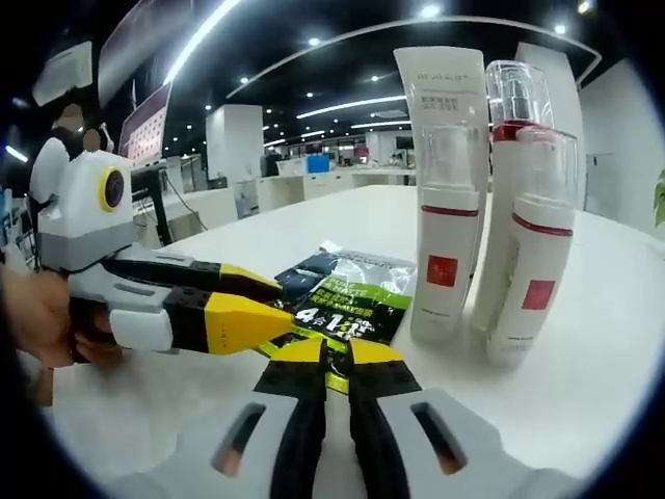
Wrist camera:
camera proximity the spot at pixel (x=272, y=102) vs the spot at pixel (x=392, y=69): spot at pixel (x=392, y=69)
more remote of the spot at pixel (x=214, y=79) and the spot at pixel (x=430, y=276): spot at pixel (x=214, y=79)
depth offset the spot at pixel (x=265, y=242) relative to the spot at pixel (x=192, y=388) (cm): 22.6
